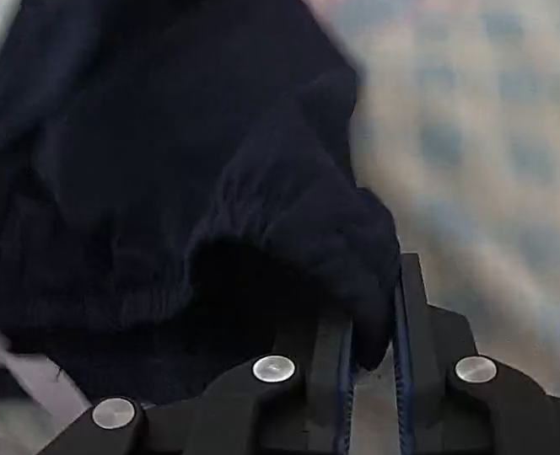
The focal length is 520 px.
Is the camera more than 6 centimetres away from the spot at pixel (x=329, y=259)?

yes

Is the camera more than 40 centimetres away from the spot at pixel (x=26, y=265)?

no

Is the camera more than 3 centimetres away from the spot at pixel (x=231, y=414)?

yes

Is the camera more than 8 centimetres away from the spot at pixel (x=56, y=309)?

yes

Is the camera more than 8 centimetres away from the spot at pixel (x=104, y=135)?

yes

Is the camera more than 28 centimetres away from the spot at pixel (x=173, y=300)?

no

